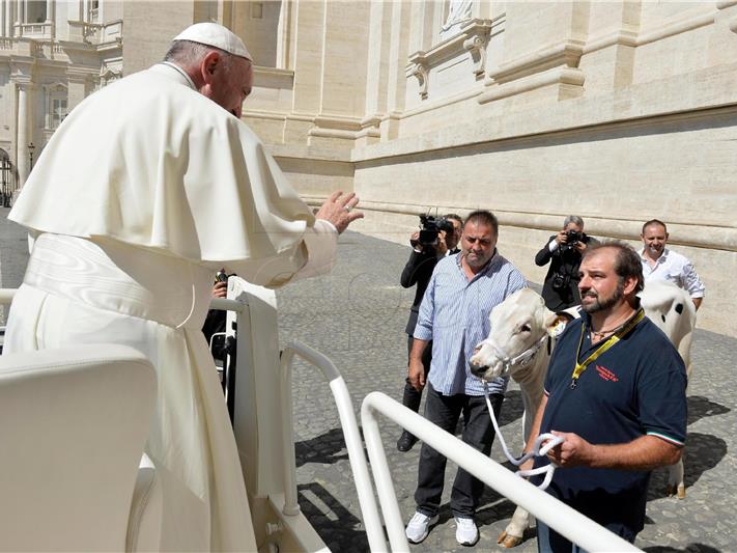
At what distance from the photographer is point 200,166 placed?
1.86 m

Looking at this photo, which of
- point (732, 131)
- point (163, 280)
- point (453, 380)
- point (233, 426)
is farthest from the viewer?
point (732, 131)

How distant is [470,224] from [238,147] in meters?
1.83

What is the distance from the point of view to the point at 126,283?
6.01 ft

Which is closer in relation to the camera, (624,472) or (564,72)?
(624,472)

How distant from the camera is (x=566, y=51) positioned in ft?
37.3

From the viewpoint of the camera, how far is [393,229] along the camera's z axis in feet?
58.6

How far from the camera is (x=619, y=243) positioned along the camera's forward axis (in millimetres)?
2472

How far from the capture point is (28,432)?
3.98 feet

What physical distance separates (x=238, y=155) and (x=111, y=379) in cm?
82

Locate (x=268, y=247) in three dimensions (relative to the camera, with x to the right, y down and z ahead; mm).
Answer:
(-294, -86, 1909)

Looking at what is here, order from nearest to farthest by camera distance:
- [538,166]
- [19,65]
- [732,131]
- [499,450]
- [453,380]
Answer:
[453,380] → [499,450] → [732,131] → [538,166] → [19,65]

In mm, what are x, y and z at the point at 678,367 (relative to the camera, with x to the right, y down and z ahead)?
(1019, 300, 2133)

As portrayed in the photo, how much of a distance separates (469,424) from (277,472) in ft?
4.44

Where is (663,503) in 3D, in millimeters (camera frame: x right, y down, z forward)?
(1643, 1263, 3607)

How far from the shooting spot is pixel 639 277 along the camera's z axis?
93.1 inches

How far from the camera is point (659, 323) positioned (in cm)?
426

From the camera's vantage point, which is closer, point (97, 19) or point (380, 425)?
point (380, 425)

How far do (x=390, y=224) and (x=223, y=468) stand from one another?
1631cm

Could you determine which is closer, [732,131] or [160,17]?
[732,131]

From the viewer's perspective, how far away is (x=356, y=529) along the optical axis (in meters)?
3.21

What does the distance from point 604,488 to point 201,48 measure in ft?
6.58

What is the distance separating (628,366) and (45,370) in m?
1.77
